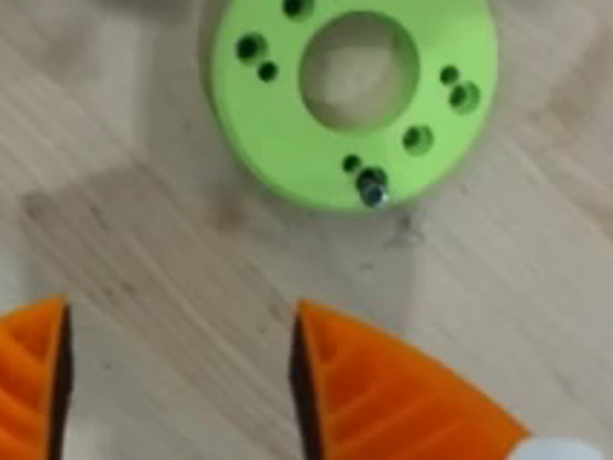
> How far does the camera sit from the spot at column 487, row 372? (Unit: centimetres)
38 cm
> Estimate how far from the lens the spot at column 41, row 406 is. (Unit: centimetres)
15 cm
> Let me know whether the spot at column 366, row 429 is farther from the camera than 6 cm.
yep
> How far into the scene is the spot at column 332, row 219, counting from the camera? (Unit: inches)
14 in
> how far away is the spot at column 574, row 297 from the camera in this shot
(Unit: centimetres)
38 cm
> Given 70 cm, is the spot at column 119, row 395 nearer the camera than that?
yep
